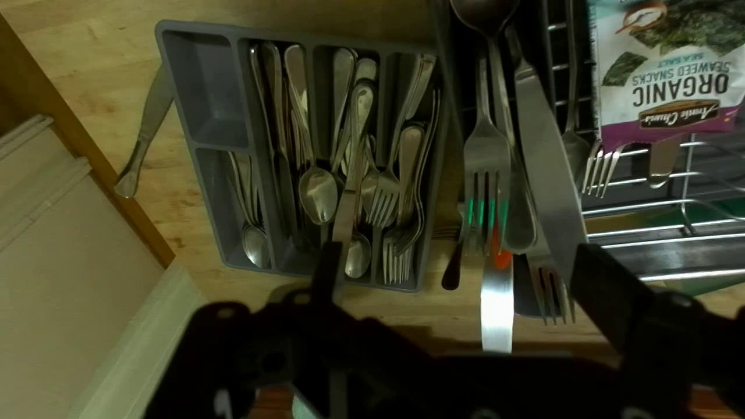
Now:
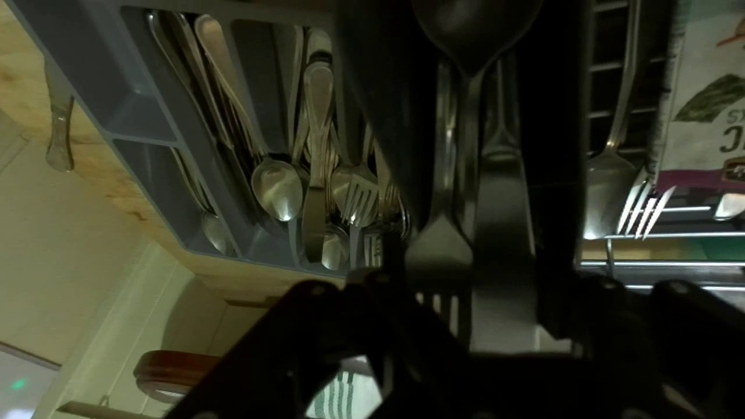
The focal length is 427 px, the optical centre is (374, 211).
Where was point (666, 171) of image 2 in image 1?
[605, 126]
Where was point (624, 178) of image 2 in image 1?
[582, 151]
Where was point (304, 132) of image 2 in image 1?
[344, 144]
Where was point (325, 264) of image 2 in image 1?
[347, 271]
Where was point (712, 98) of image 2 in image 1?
[621, 68]
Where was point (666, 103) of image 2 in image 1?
[595, 73]
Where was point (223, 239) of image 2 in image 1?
[260, 251]
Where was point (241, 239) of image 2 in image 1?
[277, 251]
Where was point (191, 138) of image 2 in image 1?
[259, 146]
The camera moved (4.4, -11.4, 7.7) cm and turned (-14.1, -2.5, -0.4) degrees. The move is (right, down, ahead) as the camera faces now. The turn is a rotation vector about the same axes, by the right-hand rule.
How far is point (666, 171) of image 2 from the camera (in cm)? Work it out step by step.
In image 1: (605, 126)
Lens distortion: small
With the camera's turn undone = (605, 126) rotated by (14.1, 2.5, 0.4) degrees = (652, 7)
Shift in y = 7 - 171 = -164 px
Pixels from centre = 7 - 211 = -204 px
Depth = (focal length · move down - pixels from centre · move ahead) / shift = (427 · (-11.4) - (-204) · 7.7) / (-164) = (-4867.8 - (-1570.8)) / (-164) = -3297 / (-164) = 20.1 cm
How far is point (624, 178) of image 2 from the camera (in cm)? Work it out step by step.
In image 1: (582, 151)
Lens distortion: small
With the camera's turn undone = (582, 151) rotated by (14.1, 2.5, 0.4) degrees = (622, 36)
Shift in y = 36 - 178 = -142 px
Pixels from centre = 36 - 211 = -175 px
Depth = (focal length · move down - pixels from centre · move ahead) / shift = (427 · (-11.4) - (-175) · 7.7) / (-142) = (-4867.8 - (-1347.5)) / (-142) = -3520.3 / (-142) = 24.8 cm
